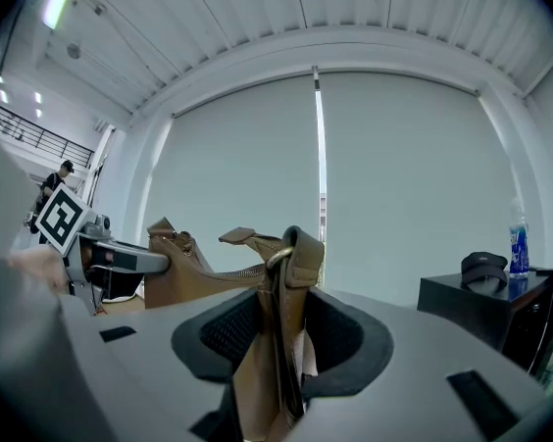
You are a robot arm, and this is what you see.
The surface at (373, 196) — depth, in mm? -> approx. 684 millimeters
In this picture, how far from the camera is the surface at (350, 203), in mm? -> approx. 720 millimeters
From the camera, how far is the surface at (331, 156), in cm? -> approx. 77.8 centimeters
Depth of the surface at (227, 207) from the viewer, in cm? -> approx. 94.9 centimeters
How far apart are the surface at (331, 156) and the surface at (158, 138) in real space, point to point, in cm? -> approx. 188.6 centimeters
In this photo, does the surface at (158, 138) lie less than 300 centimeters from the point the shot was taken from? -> yes
